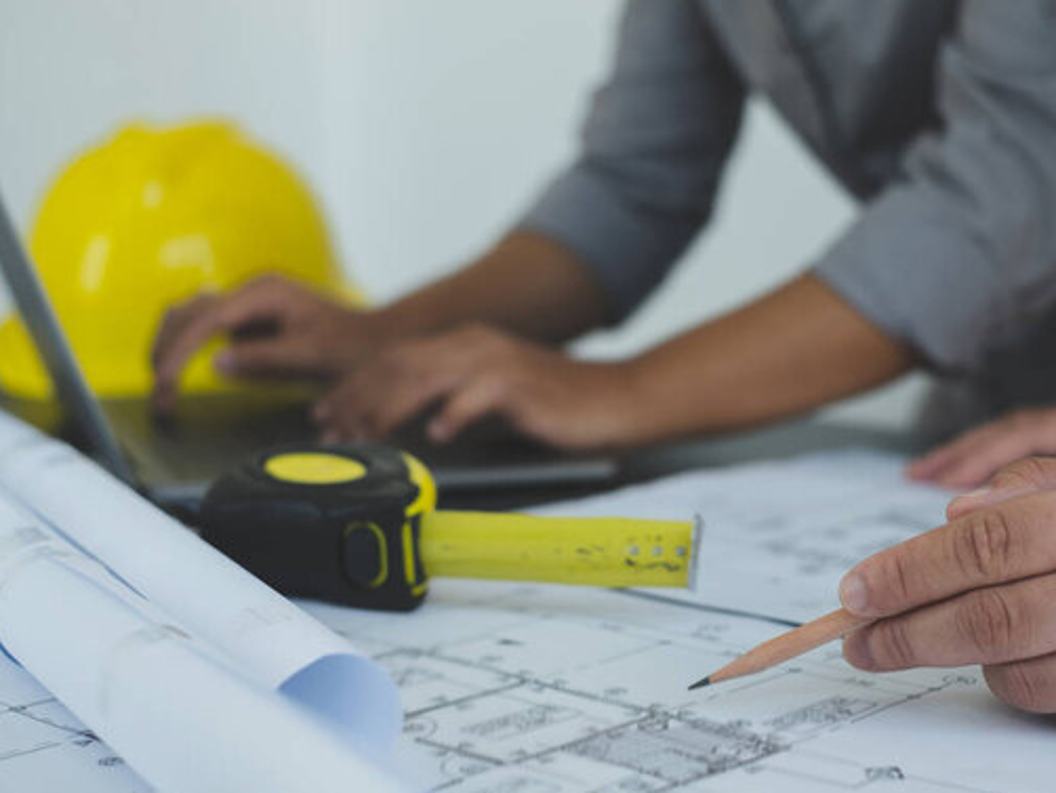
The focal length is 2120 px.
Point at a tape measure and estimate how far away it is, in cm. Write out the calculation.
Location: (411, 539)
Endpoints: (200, 510), (693, 564)
Size in the image = sqrt((693 - 200)^2 + (564 - 510)^2) = 496 px
Actual size: about 18.8 cm
Depth = focal length * actual size / size in the image = 2120 * 18.8 / 496 = 80.4 cm
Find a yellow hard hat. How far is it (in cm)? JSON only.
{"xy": [158, 249], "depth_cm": 132.4}
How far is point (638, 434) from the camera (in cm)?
111.6
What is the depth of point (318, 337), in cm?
125.2
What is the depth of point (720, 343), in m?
1.13
